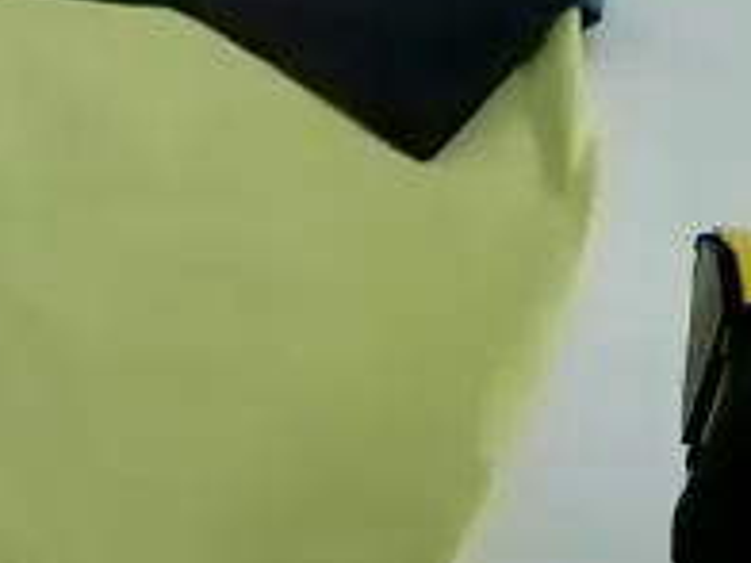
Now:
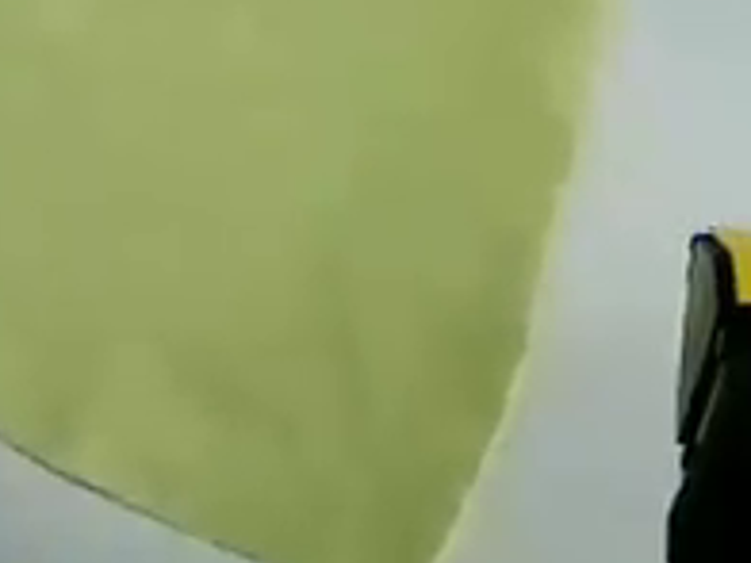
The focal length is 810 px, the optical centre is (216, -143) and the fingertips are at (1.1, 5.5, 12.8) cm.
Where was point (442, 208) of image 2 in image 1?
[370, 526]
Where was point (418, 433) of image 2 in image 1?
out of view
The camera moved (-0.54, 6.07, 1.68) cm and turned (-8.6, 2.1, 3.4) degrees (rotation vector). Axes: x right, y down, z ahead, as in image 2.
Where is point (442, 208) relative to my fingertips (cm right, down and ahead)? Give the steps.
Match in image 1: (370, 526)
Lens distortion: too large to triangulate
Depth ≈ 14.0 cm
Right of the camera ≈ 4.3 cm
Down from the camera ≈ 6.7 cm
From the fingertips = (right, down, depth) - fingertips = (4.3, 6.7, 14.0) - (1.1, 5.5, 12.8) = (3.2, 1.2, 1.2) cm
Is that point where the fingertips would close? maybe
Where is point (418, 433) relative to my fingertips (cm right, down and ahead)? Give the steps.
Match in image 1: out of view, so can't triangulate
Depth ≈ 11.2 cm
Right of the camera ≈ 3.5 cm
Down from the camera ≈ 10.1 cm
From the fingertips = (right, down, depth) - fingertips = (3.5, 10.1, 11.2) - (1.1, 5.5, 12.8) = (2.4, 4.6, -1.6) cm
Is that point where the fingertips would close? no
